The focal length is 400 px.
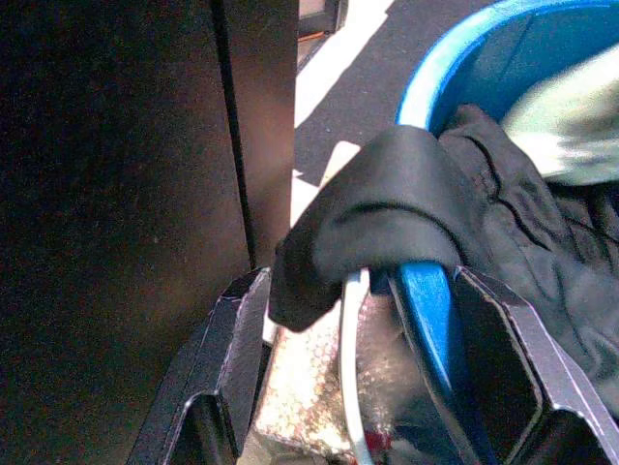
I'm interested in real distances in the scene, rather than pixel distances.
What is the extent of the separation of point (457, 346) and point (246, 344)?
0.054 metres

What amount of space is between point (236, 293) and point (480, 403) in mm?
61

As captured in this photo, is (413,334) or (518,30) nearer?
(413,334)

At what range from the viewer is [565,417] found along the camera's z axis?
65 mm

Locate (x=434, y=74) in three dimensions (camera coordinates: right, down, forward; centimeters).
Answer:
(5.9, -7.9, 19.5)

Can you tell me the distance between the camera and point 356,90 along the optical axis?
2.893 ft

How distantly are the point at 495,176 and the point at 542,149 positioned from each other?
2.53 inches

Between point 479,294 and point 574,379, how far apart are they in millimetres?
25

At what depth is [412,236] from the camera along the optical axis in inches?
4.44

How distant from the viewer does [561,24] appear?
0.241 m

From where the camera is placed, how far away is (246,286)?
0.323 feet

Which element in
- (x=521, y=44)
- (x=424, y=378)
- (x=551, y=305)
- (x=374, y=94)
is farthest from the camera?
(x=374, y=94)

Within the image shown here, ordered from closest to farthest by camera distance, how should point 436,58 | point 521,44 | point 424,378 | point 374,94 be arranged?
point 424,378 → point 436,58 → point 521,44 → point 374,94

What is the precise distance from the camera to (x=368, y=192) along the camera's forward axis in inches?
4.92

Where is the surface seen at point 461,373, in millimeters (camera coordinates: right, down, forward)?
(36, 34, 97)

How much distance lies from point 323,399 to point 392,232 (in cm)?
33.7

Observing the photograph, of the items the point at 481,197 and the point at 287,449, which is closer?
the point at 481,197

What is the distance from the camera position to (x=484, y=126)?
0.211 metres

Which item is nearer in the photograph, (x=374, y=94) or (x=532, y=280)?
(x=532, y=280)

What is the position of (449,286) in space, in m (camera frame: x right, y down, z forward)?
(0.037, 0.014, 0.108)

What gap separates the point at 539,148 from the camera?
0.245 meters

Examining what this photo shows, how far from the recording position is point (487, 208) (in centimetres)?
17.3

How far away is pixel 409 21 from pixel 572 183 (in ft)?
3.015
